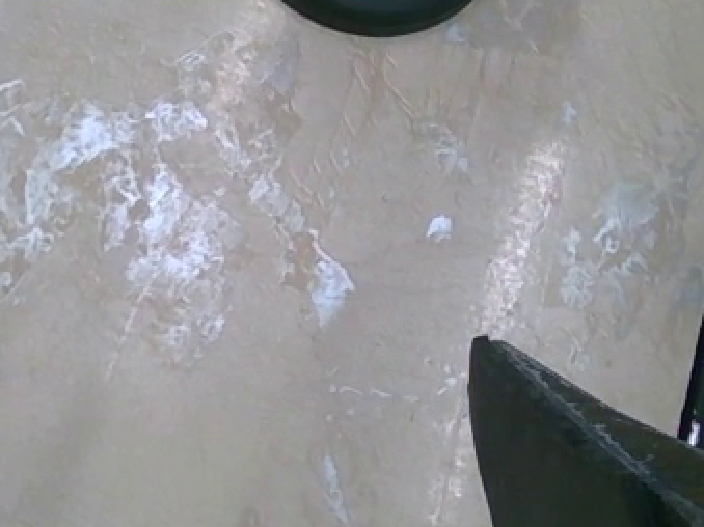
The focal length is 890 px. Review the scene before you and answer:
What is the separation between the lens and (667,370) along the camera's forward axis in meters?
0.347

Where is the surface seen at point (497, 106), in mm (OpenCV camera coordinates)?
(56, -61, 348)

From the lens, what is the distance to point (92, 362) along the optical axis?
30.3cm

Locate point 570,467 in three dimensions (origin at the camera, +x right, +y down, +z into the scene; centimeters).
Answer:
(2.4, 2.3, 10.5)

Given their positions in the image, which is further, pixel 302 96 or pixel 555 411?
pixel 302 96

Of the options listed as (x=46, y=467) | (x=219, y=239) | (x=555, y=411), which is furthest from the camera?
(x=219, y=239)

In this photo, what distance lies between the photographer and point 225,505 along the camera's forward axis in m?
0.307

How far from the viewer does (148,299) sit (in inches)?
12.22

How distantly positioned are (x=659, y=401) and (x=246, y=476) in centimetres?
15.6

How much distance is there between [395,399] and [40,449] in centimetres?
12.4

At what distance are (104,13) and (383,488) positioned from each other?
0.655ft

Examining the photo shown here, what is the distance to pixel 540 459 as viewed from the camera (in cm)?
11.5

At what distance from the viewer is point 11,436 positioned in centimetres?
29.5

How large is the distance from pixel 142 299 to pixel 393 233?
95 mm

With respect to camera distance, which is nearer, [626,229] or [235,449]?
[235,449]

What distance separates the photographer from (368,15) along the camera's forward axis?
1.087 feet

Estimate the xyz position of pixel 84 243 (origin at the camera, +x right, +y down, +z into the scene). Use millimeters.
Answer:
(-95, -7, 308)

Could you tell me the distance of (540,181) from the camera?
34.7 cm

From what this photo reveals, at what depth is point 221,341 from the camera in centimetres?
31.4

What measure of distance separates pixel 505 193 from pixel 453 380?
0.073 m

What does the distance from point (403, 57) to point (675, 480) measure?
271mm

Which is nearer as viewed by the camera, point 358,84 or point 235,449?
point 235,449

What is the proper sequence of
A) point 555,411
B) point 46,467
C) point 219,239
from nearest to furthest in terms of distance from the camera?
point 555,411, point 46,467, point 219,239
